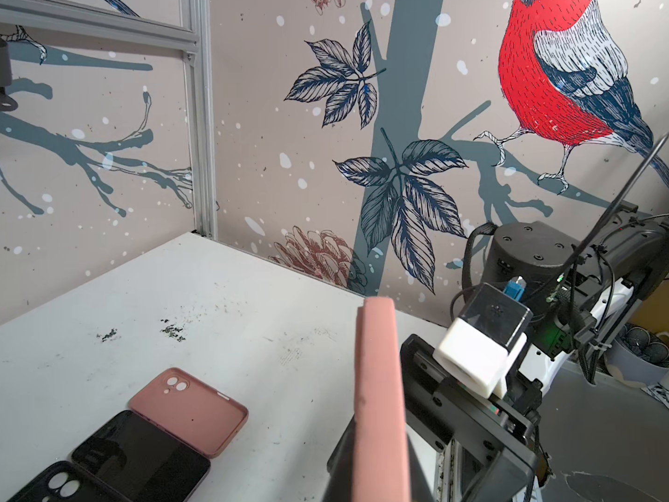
Which one is less deep in the scene, the phone case near <151, 467> or the salmon-pink soft case near <179, 403>? Reply in plain English.
The phone case sits closer.

What's the physical length of the salmon-pink soft case near <179, 403> (cm)? Reply in plain English.
I'd guess 15.3 centimeters.

Based on this photo, what's the distance between the salmon-pink soft case near <179, 403> and the phone case near <151, 467> (cm)? Reply in plain English.
Just about 8.6 centimeters.

